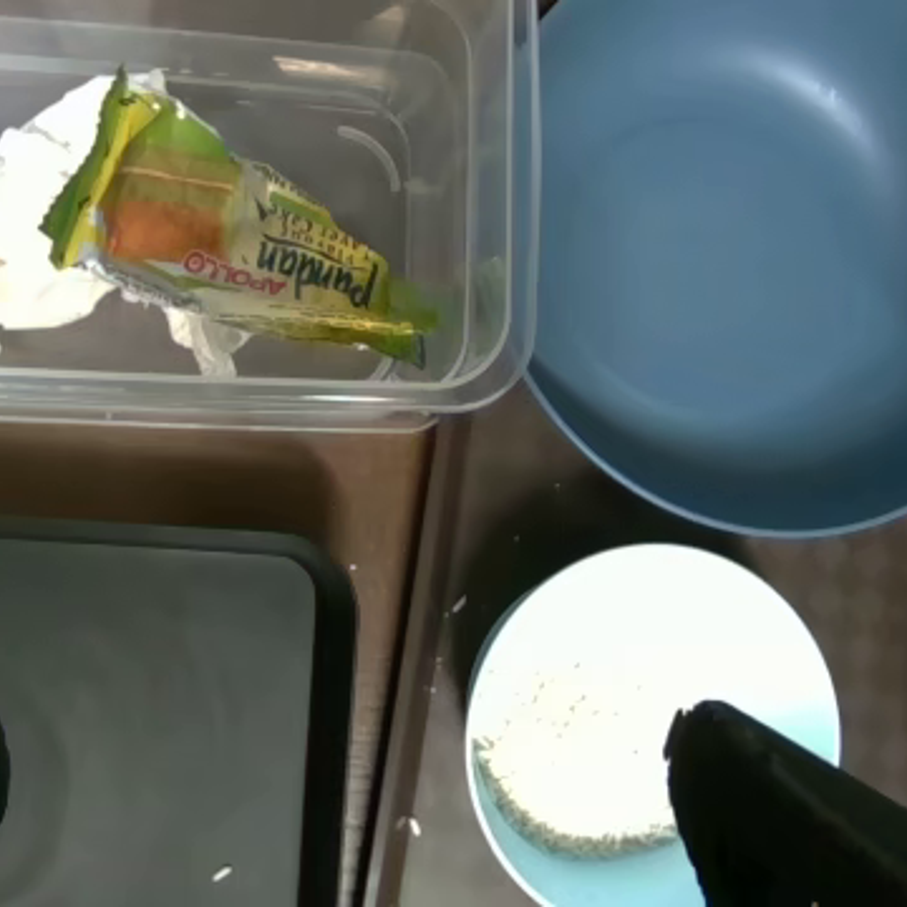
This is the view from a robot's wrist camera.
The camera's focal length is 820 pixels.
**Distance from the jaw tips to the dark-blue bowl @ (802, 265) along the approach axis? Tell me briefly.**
9.6 inches forward.

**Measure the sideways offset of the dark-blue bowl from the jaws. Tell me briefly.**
Just about 7.1 inches right.

